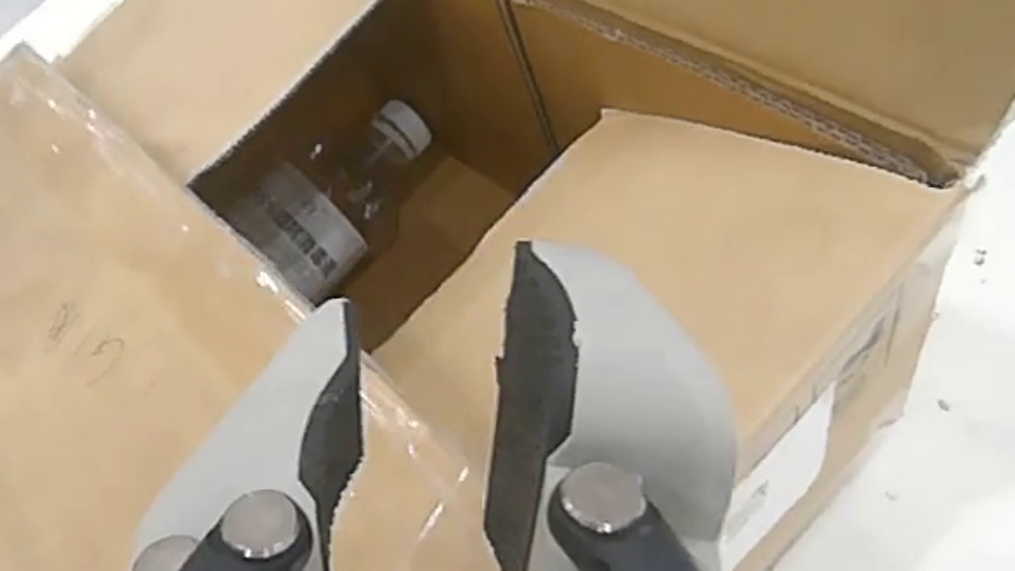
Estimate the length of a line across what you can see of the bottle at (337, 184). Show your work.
Actual span ≈ 5.9 cm
Endpoints: (308, 151), (388, 242)
Span in pixels = √((388 - 308)² + (242 - 151)²) = 121 px
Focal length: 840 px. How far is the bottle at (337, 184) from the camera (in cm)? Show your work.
Depth = focal length · actual span / span in pixels = 840 · 5.9 / 121 = 41.0 cm
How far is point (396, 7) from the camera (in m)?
0.33
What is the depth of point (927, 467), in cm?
30.1
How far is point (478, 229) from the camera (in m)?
0.41
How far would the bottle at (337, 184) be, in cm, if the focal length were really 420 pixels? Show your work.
Depth = focal length · actual span / span in pixels = 420 · 5.9 / 121 = 20.5 cm
